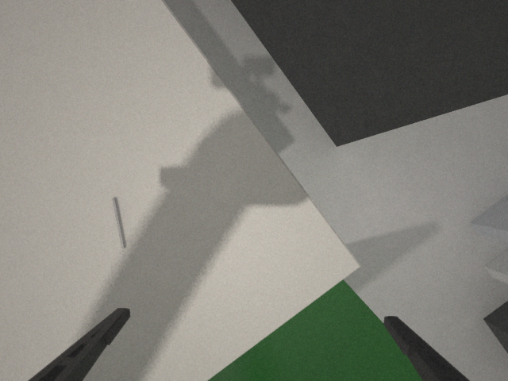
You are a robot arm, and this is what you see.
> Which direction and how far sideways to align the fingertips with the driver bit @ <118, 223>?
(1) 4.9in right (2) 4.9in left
2
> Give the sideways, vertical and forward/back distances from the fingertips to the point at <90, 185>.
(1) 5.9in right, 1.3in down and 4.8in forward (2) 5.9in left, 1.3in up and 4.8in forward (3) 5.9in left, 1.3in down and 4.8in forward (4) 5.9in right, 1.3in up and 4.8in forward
2
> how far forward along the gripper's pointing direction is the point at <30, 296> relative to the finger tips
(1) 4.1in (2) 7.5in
1
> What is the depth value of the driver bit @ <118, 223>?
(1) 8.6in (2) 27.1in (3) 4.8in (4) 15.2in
1
